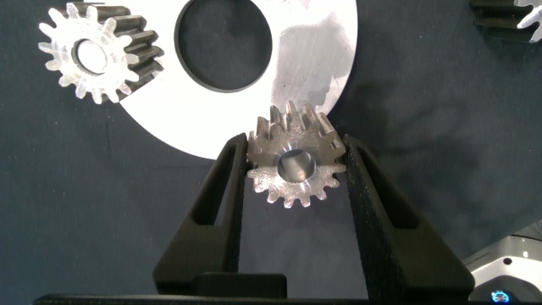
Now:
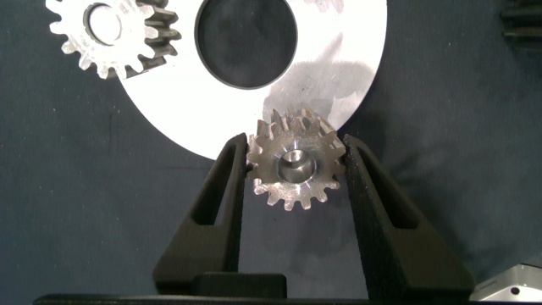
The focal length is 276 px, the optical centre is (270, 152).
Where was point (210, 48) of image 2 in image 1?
[193, 59]
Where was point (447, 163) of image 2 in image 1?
[428, 149]
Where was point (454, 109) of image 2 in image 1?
[431, 98]
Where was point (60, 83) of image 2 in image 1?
[58, 98]
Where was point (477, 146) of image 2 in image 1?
[456, 132]
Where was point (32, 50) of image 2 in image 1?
[30, 70]
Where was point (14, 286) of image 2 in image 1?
[43, 277]
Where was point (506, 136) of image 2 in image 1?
[485, 121]
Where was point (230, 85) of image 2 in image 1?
[217, 90]
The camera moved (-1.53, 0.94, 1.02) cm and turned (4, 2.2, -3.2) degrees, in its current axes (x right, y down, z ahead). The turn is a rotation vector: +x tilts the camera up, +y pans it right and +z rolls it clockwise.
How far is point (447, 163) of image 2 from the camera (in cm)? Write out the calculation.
Match in image 1: (428, 149)
Lens distortion: small
Corrected for the turn = (428, 149) rotated by (-4, -2.2, 3.2) degrees = (414, 177)
Disparity in x = 414 - 447 = -33 px
Pixels from centre = 414 - 270 = 144 px
Depth = (focal length * move right - pixels from centre * move ahead) / disparity = (276 * (-1.53) - 144 * 1.02) / (-33) = (-422.28 - 146.88) / (-33) = -569.16 / (-33) = 17.2 cm
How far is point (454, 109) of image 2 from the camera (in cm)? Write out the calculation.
Match in image 1: (431, 98)
Lens distortion: small
Corrected for the turn = (431, 98) rotated by (-4, -2.2, 3.2) degrees = (418, 127)
Disparity in x = 418 - 454 = -36 px
Pixels from centre = 418 - 270 = 148 px
Depth = (focal length * move right - pixels from centre * move ahead) / disparity = (276 * (-1.53) - 148 * 1.02) / (-36) = (-422.28 - 150.96) / (-36) = -573.24 / (-36) = 15.9 cm
